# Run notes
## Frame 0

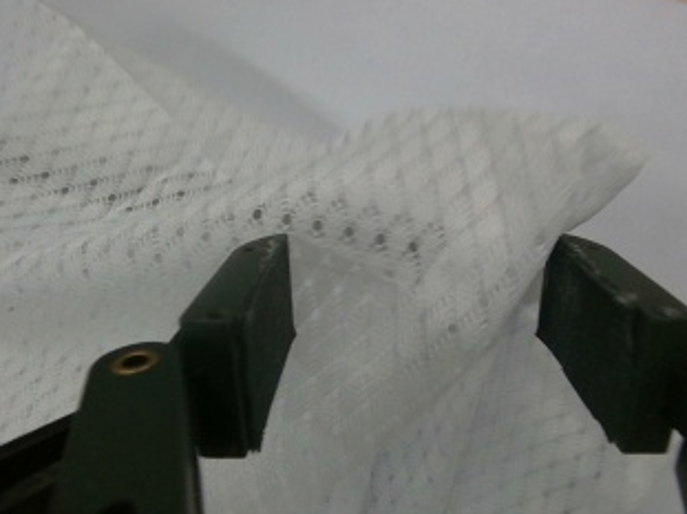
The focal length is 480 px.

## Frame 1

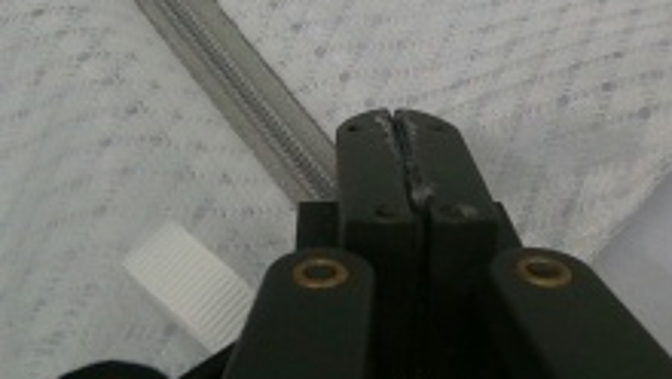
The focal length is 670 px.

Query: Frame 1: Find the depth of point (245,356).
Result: 59 millimeters
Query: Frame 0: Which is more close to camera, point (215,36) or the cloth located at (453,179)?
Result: the cloth located at (453,179)
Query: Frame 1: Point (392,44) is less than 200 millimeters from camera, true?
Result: yes
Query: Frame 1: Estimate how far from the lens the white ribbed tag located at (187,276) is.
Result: 96 millimeters
